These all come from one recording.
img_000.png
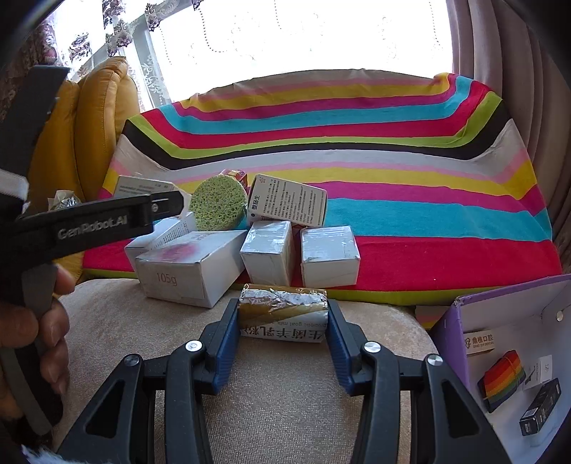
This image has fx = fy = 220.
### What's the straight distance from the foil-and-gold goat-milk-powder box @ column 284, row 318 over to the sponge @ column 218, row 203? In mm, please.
183 mm

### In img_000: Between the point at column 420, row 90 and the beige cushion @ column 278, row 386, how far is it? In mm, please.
705 mm

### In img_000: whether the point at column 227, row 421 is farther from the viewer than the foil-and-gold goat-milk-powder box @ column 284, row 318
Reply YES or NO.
NO

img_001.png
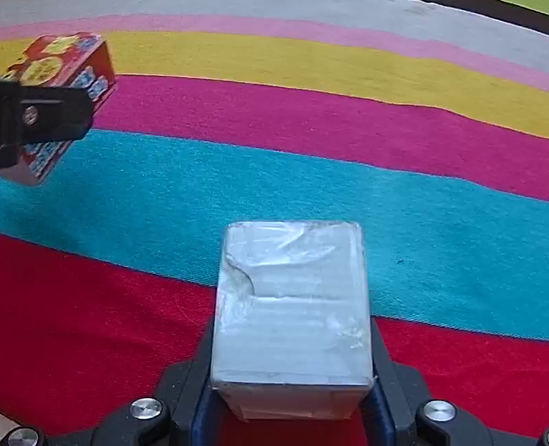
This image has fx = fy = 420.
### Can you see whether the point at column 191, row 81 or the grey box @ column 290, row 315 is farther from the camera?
The point at column 191, row 81

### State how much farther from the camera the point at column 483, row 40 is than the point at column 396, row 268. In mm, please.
86 mm

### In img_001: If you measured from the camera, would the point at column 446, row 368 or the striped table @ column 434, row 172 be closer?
The point at column 446, row 368

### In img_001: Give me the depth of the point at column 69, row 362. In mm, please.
123 mm

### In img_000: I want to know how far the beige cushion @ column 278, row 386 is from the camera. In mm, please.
84 mm

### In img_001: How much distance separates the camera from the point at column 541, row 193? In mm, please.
156 mm

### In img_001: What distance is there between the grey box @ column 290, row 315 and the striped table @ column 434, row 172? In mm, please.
106 mm

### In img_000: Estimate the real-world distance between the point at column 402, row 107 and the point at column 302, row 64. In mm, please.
316 mm

